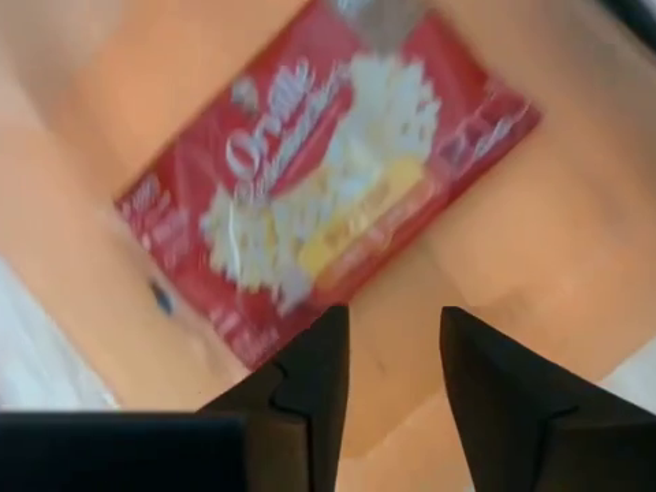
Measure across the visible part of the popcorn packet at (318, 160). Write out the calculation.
True size: about 16.3 cm
Edge pixels: (178, 291), (455, 34)
Apparent size = sqrt((455 - 178)^2 + (291 - 34)^2) = 378 px
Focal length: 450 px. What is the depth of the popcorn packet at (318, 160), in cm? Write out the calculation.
Depth = focal length * true size / apparent size = 450 * 16.3 / 378 = 19.4 cm
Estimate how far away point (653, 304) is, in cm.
17.5
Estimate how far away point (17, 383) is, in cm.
23.0
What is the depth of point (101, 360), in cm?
22.1
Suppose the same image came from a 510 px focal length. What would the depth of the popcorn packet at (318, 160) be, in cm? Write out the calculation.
Depth = focal length * true size / apparent size = 510 * 16.3 / 378 = 22.0 cm
